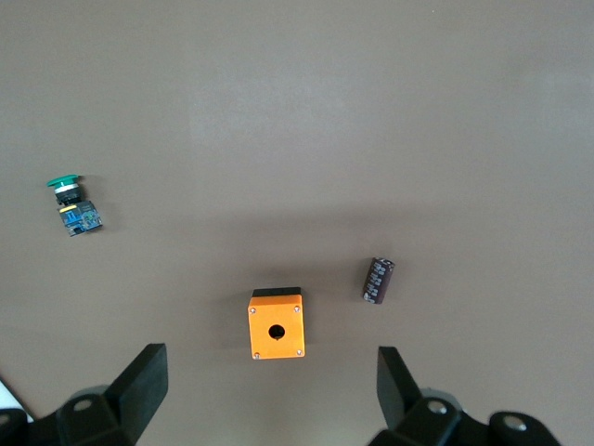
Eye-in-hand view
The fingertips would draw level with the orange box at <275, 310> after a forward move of 304 mm.
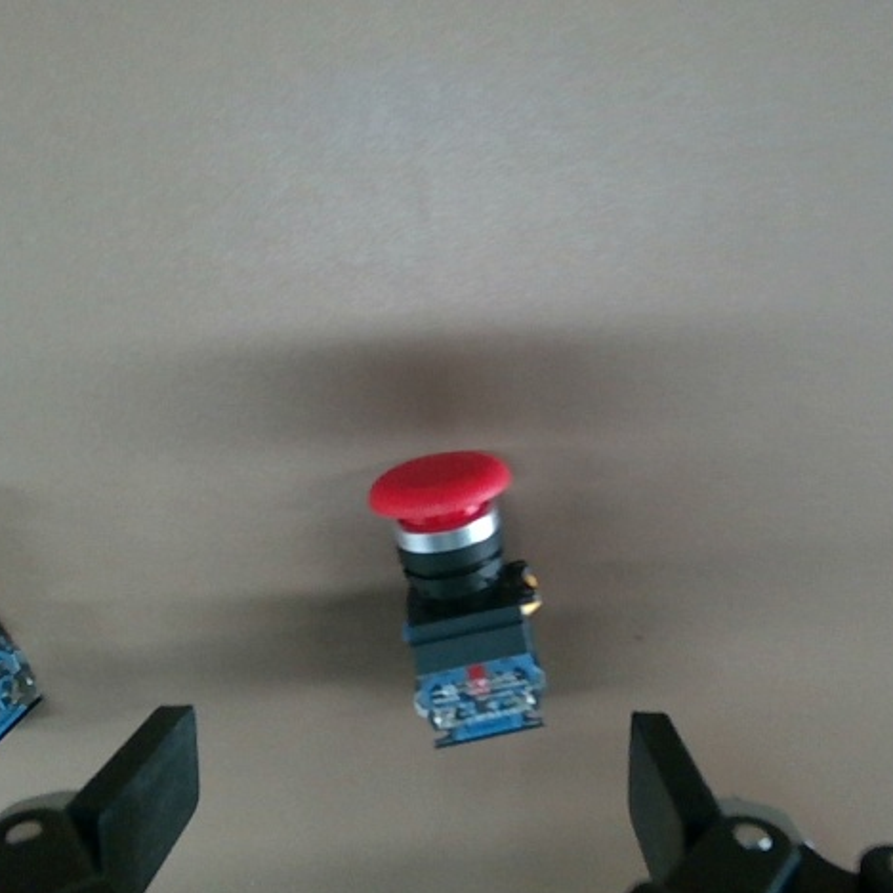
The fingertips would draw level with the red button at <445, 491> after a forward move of 38 mm.
